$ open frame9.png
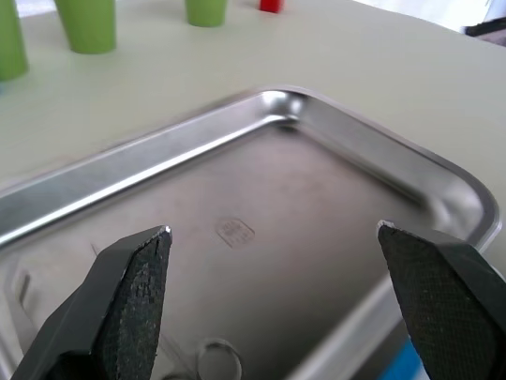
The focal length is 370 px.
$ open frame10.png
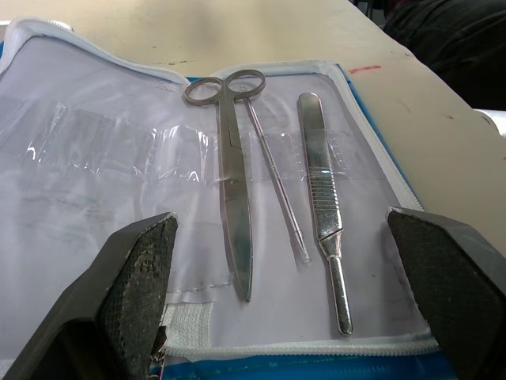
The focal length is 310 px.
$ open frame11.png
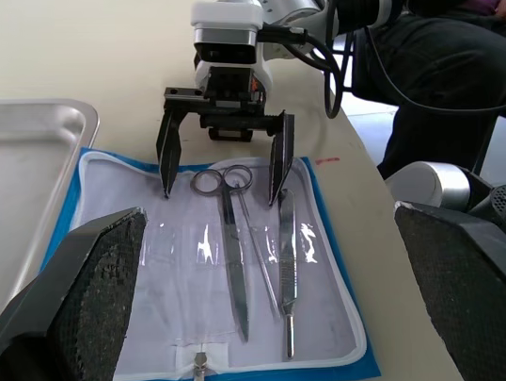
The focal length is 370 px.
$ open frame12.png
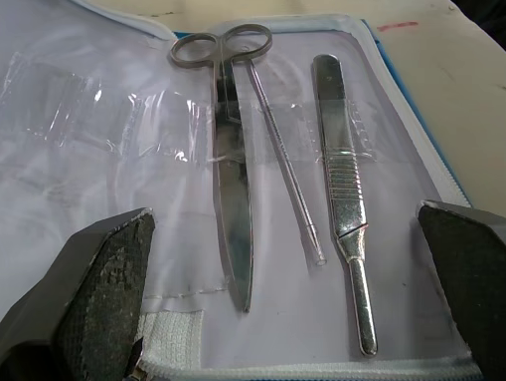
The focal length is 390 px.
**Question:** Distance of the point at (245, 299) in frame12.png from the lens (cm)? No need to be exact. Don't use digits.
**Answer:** Nine centimetres

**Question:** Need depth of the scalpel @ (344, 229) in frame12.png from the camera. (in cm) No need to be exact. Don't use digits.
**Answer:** Ten centimetres

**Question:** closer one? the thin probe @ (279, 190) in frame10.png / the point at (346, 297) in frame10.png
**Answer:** The point at (346, 297) in frame10.png

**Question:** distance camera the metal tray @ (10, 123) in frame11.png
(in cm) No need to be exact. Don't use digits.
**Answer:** Thirty-one centimetres

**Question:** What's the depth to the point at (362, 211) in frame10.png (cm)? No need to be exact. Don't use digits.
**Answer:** Ten centimetres

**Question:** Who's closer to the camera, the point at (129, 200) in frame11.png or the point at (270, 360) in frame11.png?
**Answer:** The point at (270, 360) in frame11.png

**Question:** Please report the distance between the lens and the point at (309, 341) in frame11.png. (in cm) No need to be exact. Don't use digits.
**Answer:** Nineteen centimetres

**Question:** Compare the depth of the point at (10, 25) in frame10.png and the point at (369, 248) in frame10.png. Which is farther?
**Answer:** The point at (10, 25) in frame10.png

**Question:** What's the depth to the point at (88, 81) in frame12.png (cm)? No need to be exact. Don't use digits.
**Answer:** Fourteen centimetres

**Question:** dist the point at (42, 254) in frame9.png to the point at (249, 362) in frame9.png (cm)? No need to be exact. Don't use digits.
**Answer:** Thirteen centimetres

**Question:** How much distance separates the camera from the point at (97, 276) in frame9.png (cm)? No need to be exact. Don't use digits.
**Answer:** Seven centimetres

